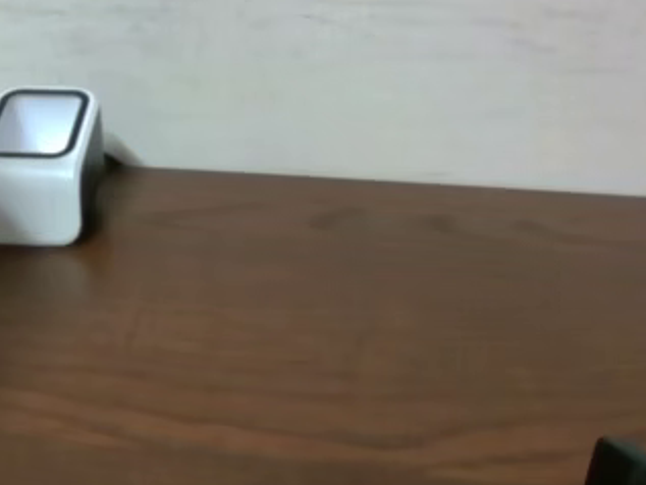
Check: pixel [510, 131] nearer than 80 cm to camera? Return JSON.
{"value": true}

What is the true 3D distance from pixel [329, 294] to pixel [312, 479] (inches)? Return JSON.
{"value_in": 6.3}

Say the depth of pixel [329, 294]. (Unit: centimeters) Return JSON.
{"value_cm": 44.7}

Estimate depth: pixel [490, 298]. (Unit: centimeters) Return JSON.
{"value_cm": 46.0}

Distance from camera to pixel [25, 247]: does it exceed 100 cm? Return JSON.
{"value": false}

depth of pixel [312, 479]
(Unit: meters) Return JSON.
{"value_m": 0.308}

